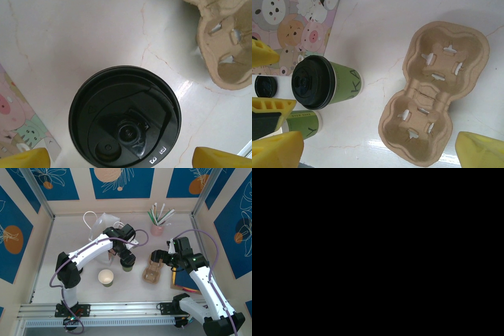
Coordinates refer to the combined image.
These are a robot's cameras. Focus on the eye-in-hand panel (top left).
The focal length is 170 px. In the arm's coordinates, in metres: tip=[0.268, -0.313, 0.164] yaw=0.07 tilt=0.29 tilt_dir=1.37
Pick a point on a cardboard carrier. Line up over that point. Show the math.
Cardboard carrier: pixel (225, 40)
Going straight down, the gripper lands at: (118, 139)
Gap right in the image ≈ 0.158 m
Gap up in the image ≈ 0.083 m
Image right, in the arm's axes = (cos(yaw), sin(yaw)) = (cos(0.07), sin(0.07)) = (0.998, 0.070)
Image up, in the arm's axes = (-sin(yaw), cos(yaw)) = (-0.070, 0.998)
Move = gap right × image right + gap up × image up = 0.158 × (0.998, 0.070) + 0.083 × (-0.070, 0.998) = (0.152, 0.094) m
Goal = tip + move = (0.268, -0.313) + (0.152, 0.094) = (0.420, -0.219) m
Distance to move = √(0.152² + 0.094²) = 0.179 m
Already lined up (within 0.02 m)? 0.179 ≥ 0.02, so no
